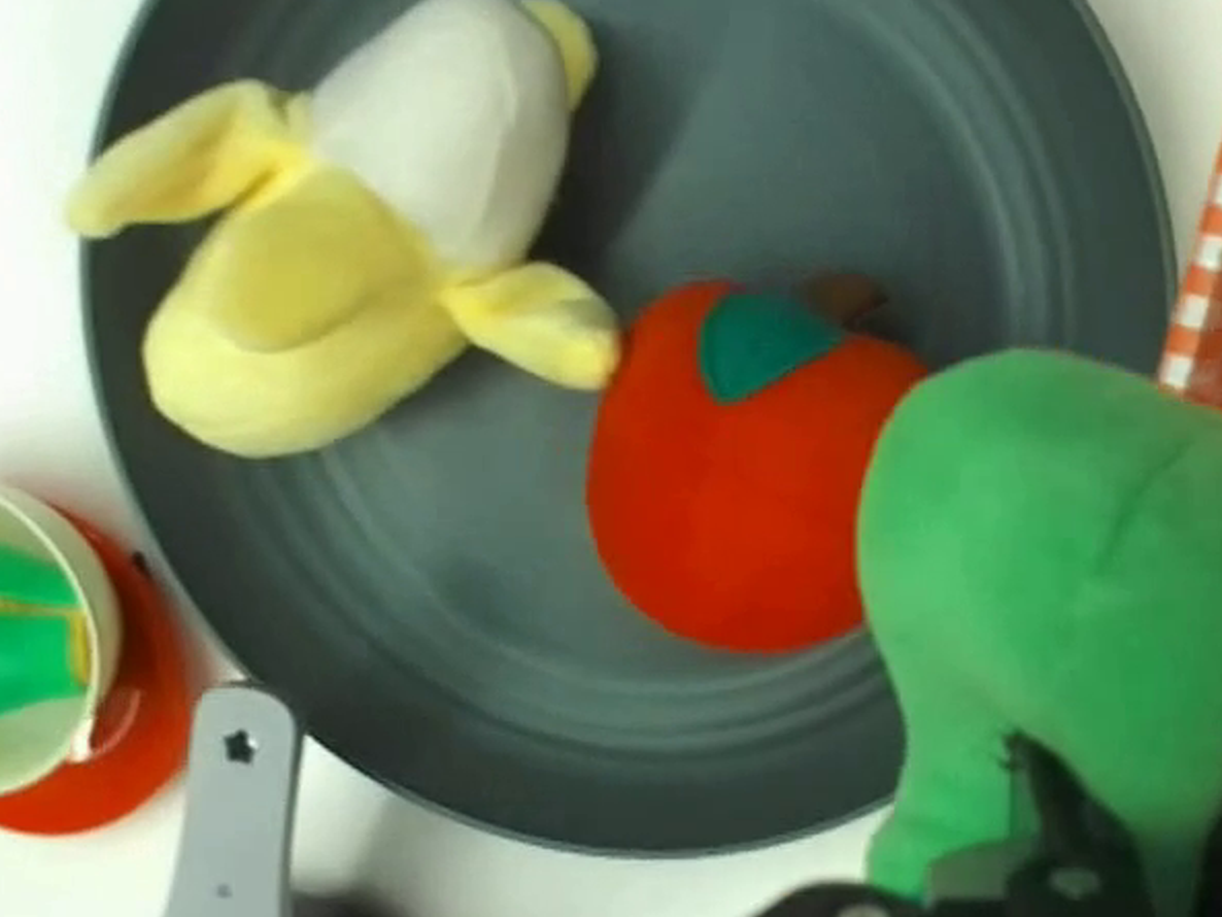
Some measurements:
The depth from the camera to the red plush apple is 0.308 m.
